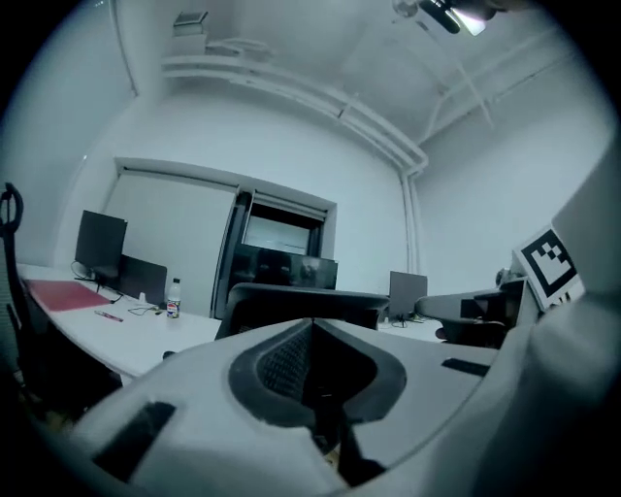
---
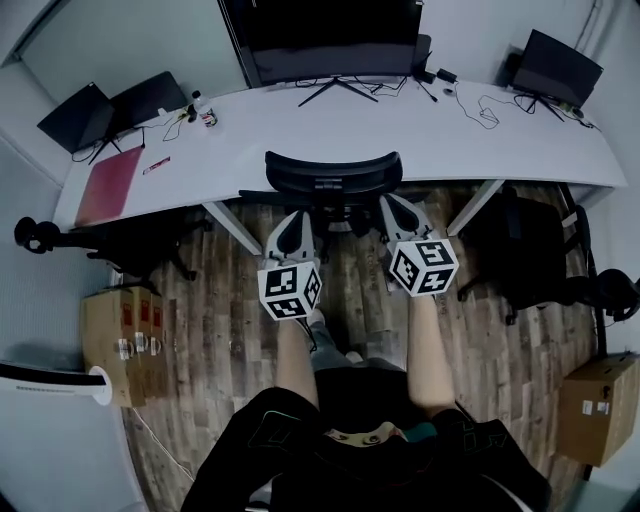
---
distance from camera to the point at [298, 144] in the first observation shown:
130 cm
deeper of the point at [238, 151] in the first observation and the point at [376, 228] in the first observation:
the point at [376, 228] in the first observation
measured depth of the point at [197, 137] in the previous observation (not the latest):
92 cm
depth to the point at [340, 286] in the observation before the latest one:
117 cm
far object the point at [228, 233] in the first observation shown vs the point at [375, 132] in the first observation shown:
the point at [375, 132] in the first observation shown
